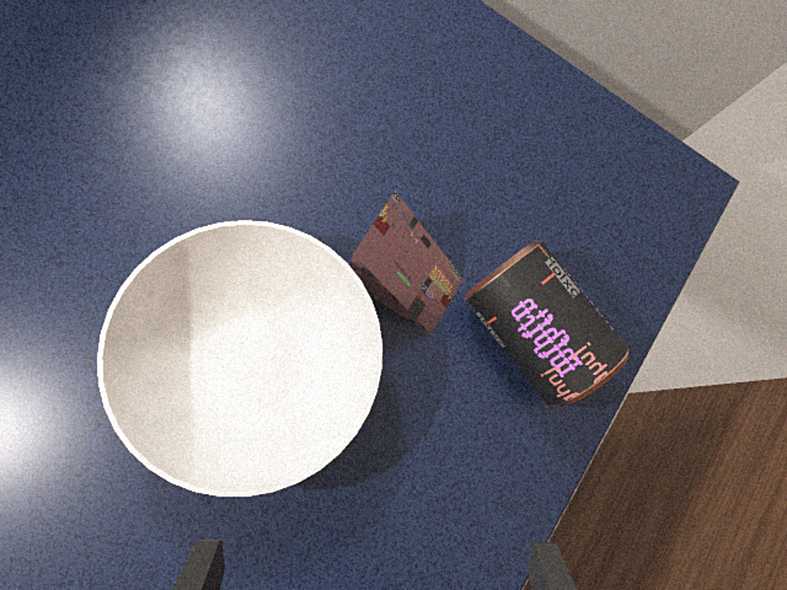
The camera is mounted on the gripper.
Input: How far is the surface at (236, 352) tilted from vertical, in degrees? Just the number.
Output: 90
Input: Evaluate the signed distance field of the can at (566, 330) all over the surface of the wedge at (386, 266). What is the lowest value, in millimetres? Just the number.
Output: 13
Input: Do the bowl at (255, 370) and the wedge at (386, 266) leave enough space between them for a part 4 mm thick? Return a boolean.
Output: True
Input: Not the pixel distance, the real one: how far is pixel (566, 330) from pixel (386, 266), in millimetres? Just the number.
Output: 135
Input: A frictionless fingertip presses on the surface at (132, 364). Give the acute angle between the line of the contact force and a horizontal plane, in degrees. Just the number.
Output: 29
